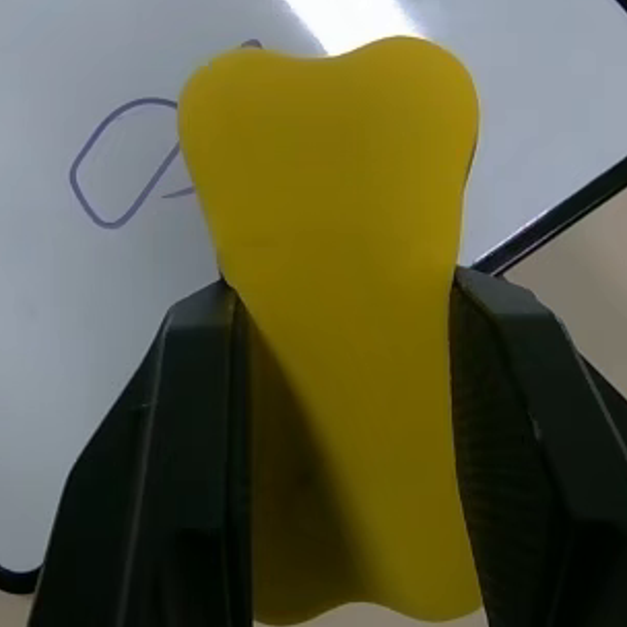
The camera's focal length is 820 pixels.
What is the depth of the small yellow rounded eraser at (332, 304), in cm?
9.6
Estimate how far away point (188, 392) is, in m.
0.073
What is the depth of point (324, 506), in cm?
9.5
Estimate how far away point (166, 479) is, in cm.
6.5
